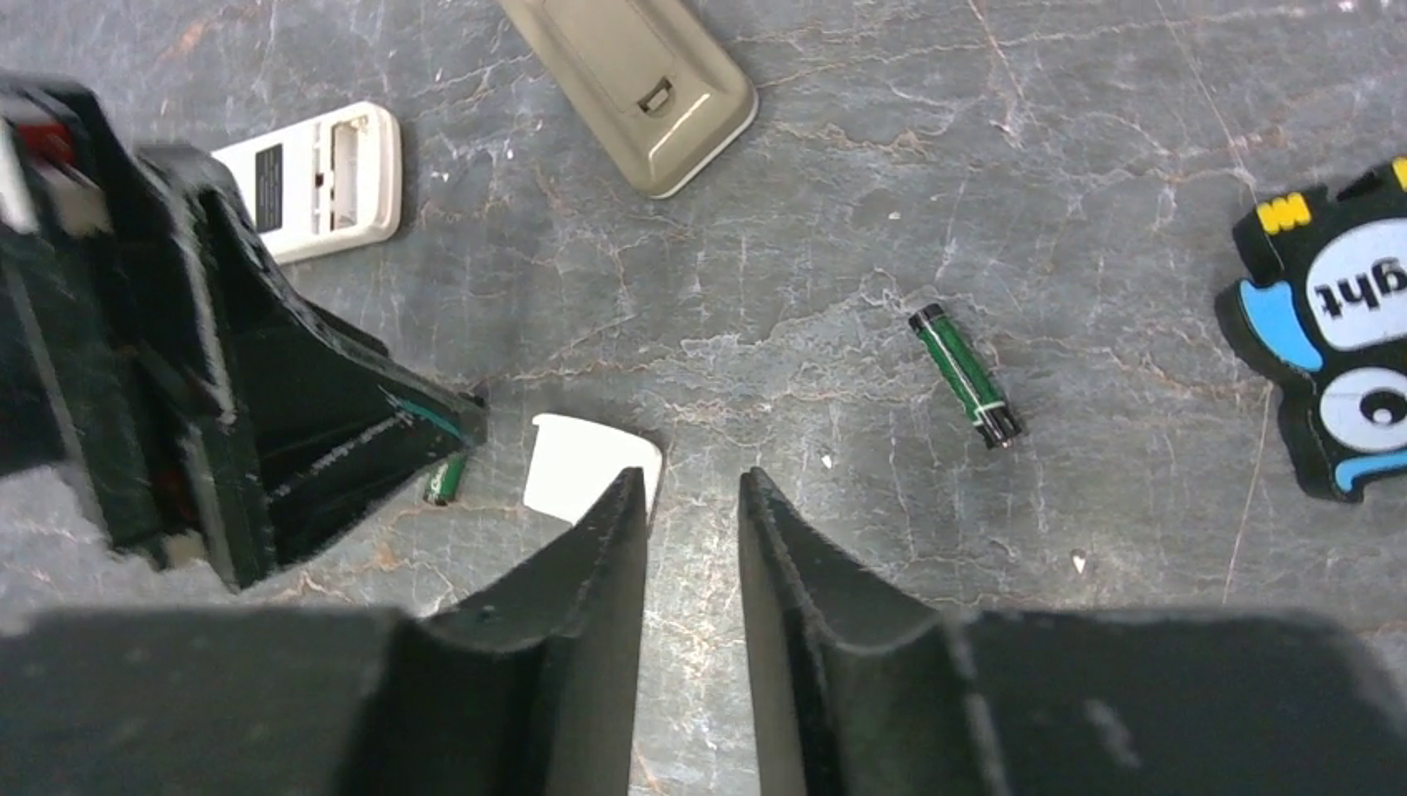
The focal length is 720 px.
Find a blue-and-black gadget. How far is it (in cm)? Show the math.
Location: (1336, 357)
Edges: (1310, 188), (1310, 496)
Size in pixels = 496 - 188 = 308 px
True size ≈ 7.0 cm
Distance = focal length × true size / size in pixels = 720 × 7.0 / 308 = 16.4 cm
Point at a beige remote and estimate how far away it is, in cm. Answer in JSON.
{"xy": [639, 83], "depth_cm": 22.3}
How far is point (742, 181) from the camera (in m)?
0.23
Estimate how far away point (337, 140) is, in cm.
28.8
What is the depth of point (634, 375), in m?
0.24
